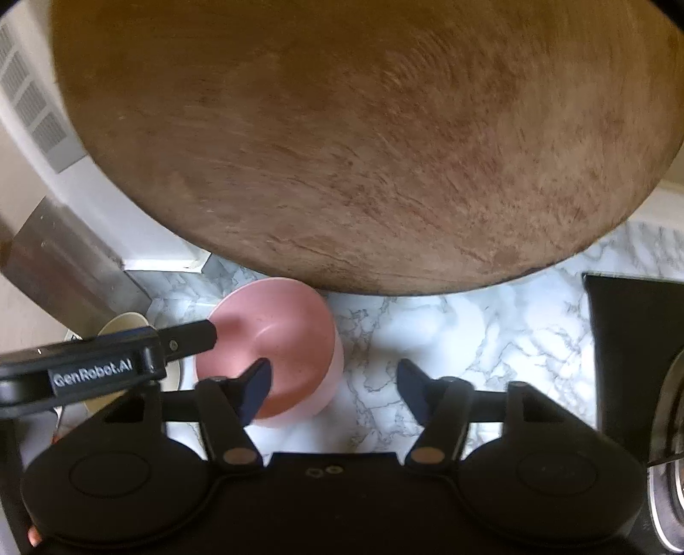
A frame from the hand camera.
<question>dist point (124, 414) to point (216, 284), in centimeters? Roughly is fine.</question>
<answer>Somewhere around 25 centimeters.</answer>
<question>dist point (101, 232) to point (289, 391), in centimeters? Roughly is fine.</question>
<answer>Somewhere around 27 centimeters.</answer>
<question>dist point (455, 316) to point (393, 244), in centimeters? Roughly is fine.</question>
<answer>Somewhere around 9 centimeters.</answer>
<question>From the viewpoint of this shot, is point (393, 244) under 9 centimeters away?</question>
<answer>no</answer>
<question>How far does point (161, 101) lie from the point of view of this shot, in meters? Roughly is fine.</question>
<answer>Its depth is about 0.13 meters.</answer>
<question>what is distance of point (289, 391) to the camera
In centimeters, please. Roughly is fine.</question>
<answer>25 centimeters.</answer>
